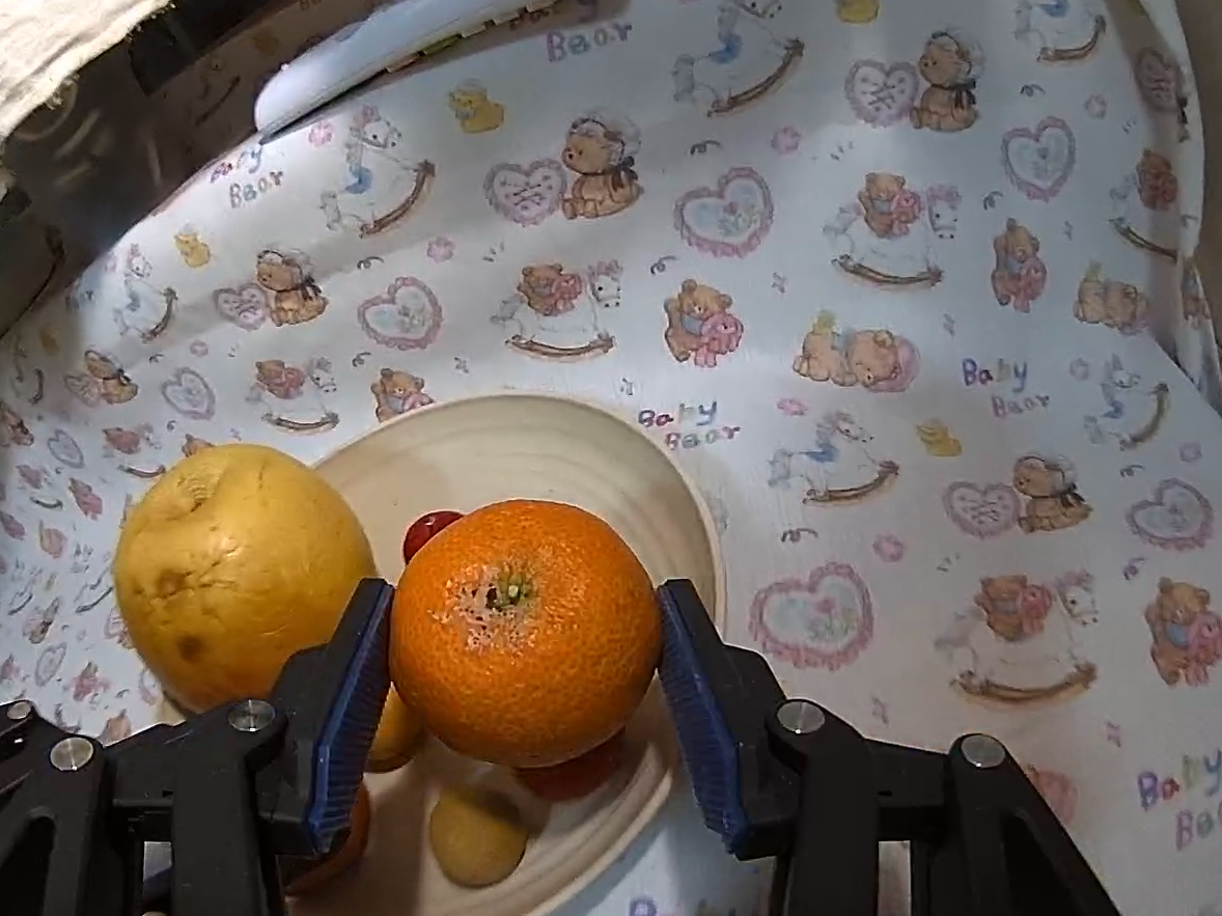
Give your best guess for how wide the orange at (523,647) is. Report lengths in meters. 0.046 metres
